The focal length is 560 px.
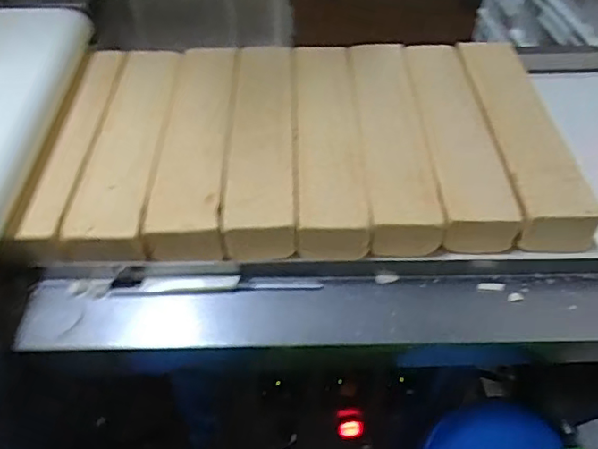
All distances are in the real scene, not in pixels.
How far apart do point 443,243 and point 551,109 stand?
1.245 feet

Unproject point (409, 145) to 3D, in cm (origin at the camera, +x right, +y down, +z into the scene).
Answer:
(12.9, -9.2, 65.4)

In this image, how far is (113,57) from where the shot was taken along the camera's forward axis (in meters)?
0.765

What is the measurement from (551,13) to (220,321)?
1.088 meters

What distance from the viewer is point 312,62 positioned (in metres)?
0.762

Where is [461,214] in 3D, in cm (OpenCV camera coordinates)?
(16.4, -1.0, 56.9)

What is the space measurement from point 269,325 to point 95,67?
0.449 metres

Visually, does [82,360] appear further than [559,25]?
No

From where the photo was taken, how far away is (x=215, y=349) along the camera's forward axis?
1.692 feet

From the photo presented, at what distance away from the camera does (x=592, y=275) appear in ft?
1.887

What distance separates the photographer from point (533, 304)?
1.814 feet

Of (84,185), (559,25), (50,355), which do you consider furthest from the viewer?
(559,25)

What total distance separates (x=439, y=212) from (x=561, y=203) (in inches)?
5.06

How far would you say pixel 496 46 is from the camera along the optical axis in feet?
2.643

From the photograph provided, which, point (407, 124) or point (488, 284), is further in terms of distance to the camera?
point (407, 124)

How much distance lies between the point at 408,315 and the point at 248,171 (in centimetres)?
23.1

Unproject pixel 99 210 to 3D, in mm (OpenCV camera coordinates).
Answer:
(-197, -14, 559)

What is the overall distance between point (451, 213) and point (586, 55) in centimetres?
46.3

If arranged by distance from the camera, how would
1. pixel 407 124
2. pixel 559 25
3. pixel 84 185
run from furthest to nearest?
pixel 559 25 > pixel 407 124 > pixel 84 185

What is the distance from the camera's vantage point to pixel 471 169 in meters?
0.612

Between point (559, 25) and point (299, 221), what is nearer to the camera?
point (299, 221)

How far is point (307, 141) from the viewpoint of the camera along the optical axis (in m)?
0.649

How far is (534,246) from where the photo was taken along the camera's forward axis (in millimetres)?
602
